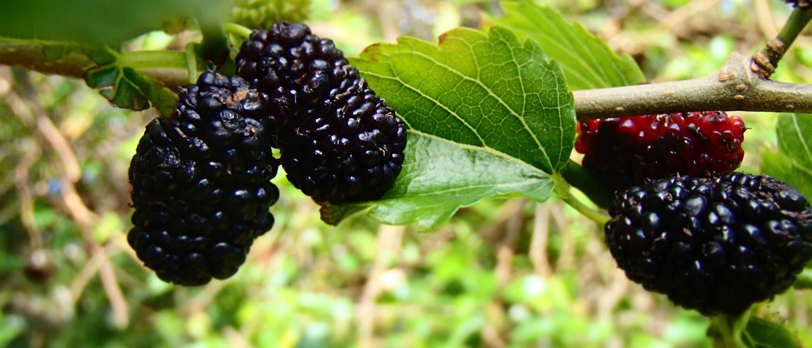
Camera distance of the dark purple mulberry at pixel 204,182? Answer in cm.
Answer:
It's roughly 7.0 centimetres from the lens.
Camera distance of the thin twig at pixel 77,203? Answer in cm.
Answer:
It's roughly 23.1 centimetres from the lens.
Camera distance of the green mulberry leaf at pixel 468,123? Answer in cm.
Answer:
It's roughly 8.2 centimetres from the lens.
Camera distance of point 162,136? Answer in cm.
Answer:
It's roughly 6.9 centimetres from the lens.
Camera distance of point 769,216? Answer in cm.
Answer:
It's roughly 7.0 centimetres from the lens.
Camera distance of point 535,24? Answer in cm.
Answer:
It's roughly 10.6 centimetres from the lens.
